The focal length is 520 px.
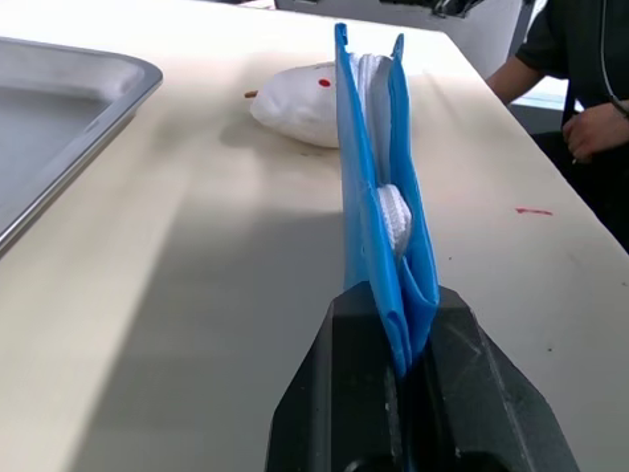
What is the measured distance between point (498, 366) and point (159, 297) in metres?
0.142

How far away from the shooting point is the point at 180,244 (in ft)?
0.702

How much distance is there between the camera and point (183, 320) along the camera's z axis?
0.579 feet

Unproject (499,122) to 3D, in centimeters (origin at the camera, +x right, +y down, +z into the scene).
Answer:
(14.0, -8.5, 38.4)

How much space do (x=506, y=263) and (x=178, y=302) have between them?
13.9cm

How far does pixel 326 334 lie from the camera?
0.073m

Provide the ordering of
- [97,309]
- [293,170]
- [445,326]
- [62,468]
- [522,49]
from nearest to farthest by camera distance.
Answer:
1. [445,326]
2. [62,468]
3. [97,309]
4. [293,170]
5. [522,49]

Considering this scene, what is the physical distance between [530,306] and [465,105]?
0.831ft

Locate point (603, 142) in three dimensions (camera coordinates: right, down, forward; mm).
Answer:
(492, -159, 855)

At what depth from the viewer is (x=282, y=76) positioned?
0.948ft

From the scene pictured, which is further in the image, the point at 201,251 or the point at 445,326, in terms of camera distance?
the point at 201,251

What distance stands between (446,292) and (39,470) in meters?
0.110

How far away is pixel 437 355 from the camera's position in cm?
6.7

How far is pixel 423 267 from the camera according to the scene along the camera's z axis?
8.0 cm

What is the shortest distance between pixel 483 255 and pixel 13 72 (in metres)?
0.302

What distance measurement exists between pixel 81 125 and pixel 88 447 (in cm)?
21.3

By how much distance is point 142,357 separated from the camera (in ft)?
0.529

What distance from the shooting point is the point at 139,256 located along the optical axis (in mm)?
204

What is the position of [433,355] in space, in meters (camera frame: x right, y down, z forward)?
(0.016, 0.016, 0.067)

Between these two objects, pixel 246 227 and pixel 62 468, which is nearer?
pixel 62 468

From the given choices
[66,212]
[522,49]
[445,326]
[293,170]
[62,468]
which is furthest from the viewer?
[522,49]

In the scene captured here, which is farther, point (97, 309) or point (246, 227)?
point (246, 227)

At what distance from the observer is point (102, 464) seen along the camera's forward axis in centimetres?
13.0
